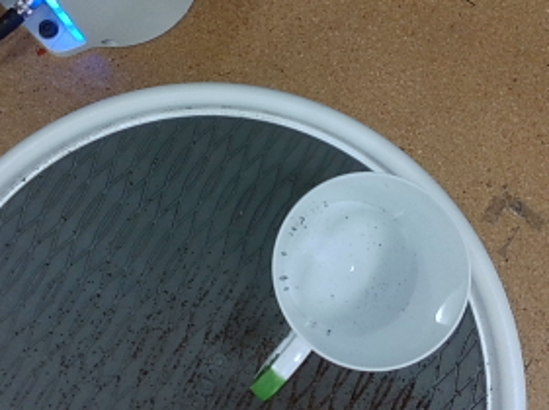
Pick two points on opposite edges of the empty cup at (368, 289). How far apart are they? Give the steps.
Real size ≈ 7.3 cm
Endpoints: (356, 368), (387, 175)
Size in pixels = √((387 − 356)² + (368 − 175)²) = 195 px
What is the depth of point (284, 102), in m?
0.31
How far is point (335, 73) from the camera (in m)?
0.51
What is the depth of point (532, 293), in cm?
47.7
